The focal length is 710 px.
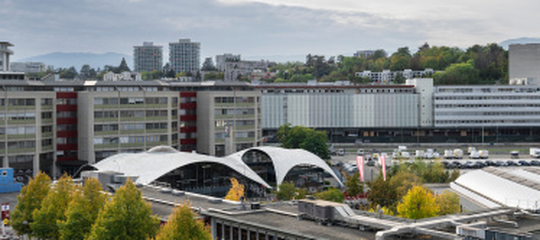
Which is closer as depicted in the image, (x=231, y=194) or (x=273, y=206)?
(x=273, y=206)

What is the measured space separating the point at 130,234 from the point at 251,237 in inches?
342

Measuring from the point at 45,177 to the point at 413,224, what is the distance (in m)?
41.7

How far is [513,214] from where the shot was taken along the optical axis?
1785 inches

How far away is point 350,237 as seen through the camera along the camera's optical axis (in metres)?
39.2

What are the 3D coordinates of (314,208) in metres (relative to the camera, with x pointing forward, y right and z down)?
(44.82, 2.79, 5.60)

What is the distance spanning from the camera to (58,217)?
58.3 m

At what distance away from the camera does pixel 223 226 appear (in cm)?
4818

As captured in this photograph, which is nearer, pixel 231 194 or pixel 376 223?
pixel 376 223

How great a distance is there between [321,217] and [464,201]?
32.8 metres

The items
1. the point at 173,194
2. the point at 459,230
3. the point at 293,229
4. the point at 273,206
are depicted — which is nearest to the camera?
the point at 459,230

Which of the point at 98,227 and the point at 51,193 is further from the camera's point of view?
the point at 51,193

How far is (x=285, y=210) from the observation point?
50.6 m

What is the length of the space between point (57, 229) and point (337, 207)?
2624cm

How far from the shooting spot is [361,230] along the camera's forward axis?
1633 inches

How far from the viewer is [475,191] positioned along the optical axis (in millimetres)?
73224

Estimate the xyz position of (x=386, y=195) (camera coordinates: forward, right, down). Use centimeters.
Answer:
(7189, 1182, 771)

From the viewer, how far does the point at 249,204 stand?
52562mm

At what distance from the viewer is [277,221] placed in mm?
45252

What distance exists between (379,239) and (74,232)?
82.2ft

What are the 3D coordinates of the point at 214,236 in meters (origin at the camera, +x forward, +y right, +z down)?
(49.51, -3.81, 8.03)

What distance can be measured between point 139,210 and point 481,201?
3614cm

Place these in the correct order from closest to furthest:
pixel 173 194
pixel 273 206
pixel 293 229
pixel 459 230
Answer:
pixel 459 230
pixel 293 229
pixel 273 206
pixel 173 194
